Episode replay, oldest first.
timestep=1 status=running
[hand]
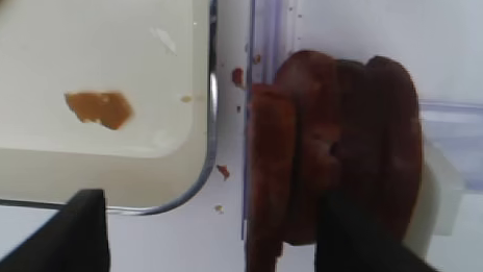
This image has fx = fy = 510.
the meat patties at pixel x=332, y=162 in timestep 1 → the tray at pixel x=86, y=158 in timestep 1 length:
4.3 inches
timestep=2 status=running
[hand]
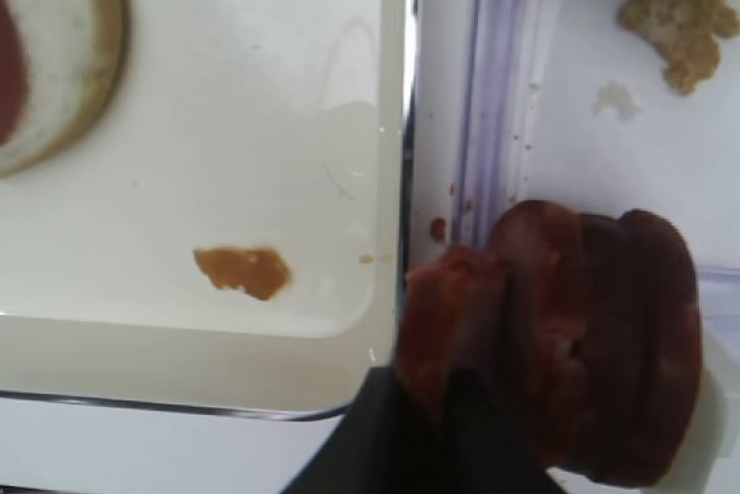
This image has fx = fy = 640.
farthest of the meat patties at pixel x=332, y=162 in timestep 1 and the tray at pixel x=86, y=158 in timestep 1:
The tray
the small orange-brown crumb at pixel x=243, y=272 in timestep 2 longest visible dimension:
1.0 inches
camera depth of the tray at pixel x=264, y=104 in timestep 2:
6.3 inches
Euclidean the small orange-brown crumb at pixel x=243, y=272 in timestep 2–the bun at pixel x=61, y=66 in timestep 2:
2.6 inches
